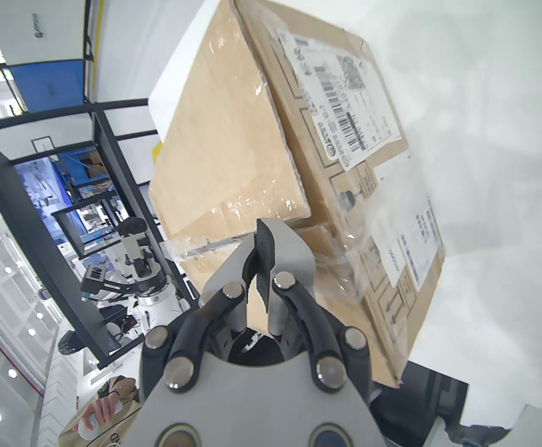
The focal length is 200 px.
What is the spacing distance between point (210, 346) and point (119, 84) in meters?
3.21

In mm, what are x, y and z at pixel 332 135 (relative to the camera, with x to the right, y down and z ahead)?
(41, -53, 118)

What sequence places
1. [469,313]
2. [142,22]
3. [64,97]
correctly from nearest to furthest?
1. [469,313]
2. [142,22]
3. [64,97]

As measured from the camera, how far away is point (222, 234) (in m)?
0.18

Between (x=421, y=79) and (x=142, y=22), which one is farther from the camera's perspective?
(x=142, y=22)

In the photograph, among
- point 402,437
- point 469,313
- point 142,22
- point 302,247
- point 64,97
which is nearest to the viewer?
point 302,247

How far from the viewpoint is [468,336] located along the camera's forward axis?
226mm

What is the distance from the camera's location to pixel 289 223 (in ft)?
0.40

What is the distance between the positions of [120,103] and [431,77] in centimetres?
83.9

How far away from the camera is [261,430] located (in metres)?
0.05

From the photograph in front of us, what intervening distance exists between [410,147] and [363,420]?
9.06 inches

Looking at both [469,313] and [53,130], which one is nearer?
[469,313]

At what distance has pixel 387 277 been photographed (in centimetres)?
12.9

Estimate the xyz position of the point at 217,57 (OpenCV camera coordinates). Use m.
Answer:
(-0.026, -0.097, 0.112)

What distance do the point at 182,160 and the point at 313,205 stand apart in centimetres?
14.8

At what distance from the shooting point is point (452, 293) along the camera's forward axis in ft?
0.73

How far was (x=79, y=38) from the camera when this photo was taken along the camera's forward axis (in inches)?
80.09

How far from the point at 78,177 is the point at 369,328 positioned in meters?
4.03

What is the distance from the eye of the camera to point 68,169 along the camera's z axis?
2857 millimetres

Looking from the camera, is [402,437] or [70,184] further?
[70,184]

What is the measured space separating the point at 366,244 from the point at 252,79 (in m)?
0.11

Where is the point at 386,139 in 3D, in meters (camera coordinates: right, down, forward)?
(0.102, -0.071, 0.161)

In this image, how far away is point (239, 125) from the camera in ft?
0.39
